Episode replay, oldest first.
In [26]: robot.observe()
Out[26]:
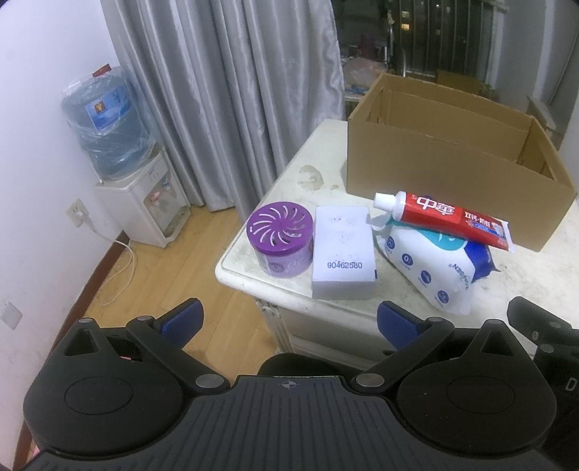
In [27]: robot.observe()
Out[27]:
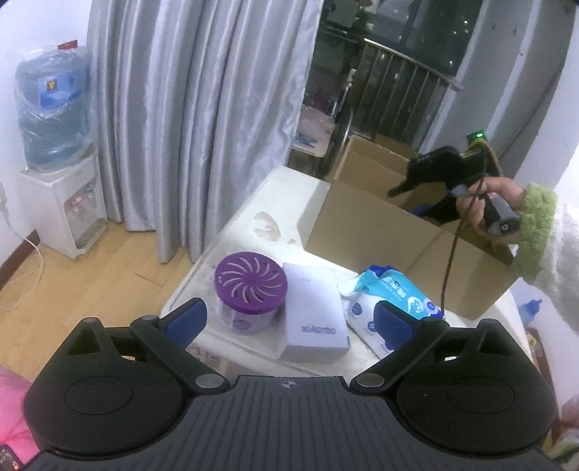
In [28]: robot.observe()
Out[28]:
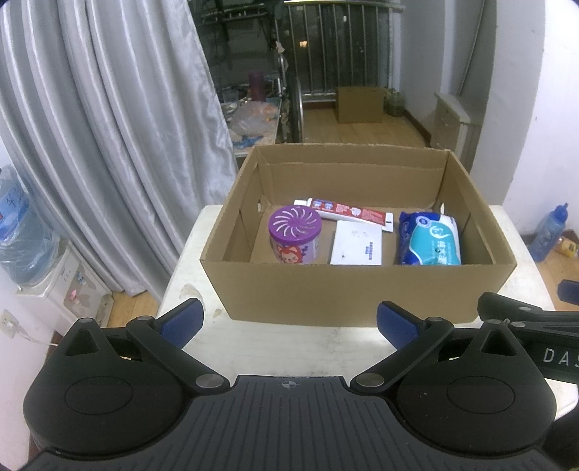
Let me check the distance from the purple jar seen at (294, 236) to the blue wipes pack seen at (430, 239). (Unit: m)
approximately 0.152 m
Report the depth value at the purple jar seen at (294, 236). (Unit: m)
approximately 0.309 m
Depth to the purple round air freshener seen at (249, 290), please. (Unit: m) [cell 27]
approximately 0.219 m
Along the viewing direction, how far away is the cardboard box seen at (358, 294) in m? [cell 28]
approximately 0.228 m
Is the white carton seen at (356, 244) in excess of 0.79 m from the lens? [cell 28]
no
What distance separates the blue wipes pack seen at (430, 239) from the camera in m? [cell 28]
approximately 0.274 m
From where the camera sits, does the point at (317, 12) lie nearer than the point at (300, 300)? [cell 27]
no
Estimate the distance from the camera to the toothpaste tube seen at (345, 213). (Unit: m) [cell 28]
approximately 0.372 m
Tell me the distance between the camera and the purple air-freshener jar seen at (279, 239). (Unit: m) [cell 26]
approximately 0.245 m
